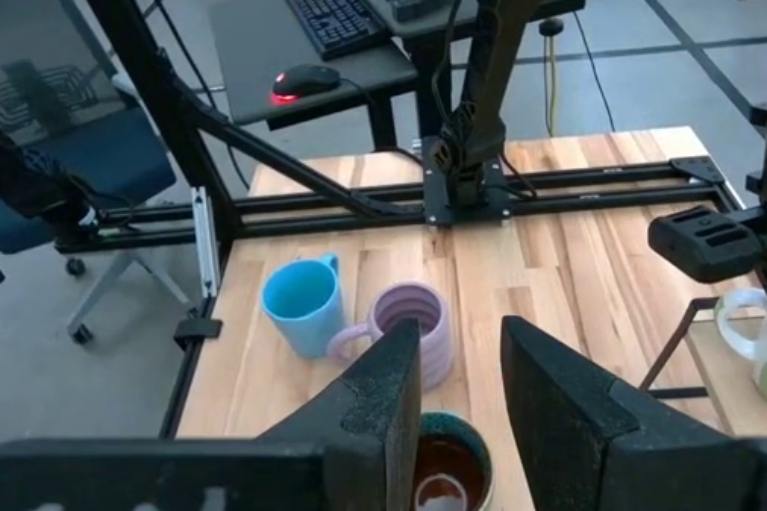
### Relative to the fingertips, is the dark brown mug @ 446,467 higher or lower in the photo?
lower

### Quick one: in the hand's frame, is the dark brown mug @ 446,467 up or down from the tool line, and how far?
down: 30.8 centimetres

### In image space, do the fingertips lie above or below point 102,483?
above

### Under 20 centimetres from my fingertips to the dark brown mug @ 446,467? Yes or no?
no

